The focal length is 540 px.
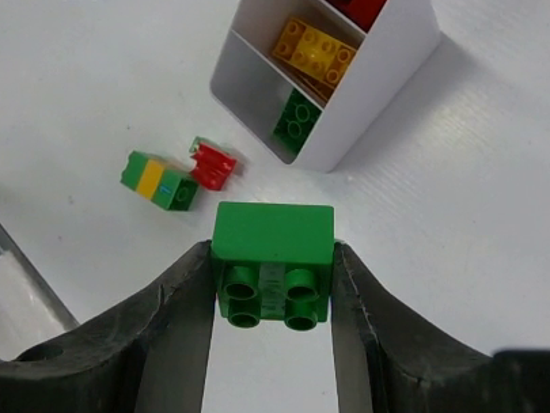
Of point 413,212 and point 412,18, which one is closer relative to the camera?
point 412,18

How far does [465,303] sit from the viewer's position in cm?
37.8

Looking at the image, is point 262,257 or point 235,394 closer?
point 262,257

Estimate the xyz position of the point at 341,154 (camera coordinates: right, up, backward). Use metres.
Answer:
(0.051, 0.040, -0.409)

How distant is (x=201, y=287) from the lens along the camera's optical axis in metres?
0.123

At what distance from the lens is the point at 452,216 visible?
0.383 meters

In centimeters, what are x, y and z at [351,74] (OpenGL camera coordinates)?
(4.5, 7.9, -31.3)

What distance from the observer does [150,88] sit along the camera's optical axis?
504 millimetres

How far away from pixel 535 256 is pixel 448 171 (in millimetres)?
83

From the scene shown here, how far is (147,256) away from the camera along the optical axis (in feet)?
1.637

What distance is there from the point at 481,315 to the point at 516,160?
4.38 inches

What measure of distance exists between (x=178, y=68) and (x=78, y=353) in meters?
0.444

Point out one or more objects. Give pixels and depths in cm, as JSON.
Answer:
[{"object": "green brick", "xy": [273, 232], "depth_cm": 13.9}]

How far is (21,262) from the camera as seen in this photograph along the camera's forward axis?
56.7cm

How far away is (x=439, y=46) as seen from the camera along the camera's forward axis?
1.279 feet

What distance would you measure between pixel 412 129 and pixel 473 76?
57 millimetres

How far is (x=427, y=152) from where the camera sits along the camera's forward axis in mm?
392
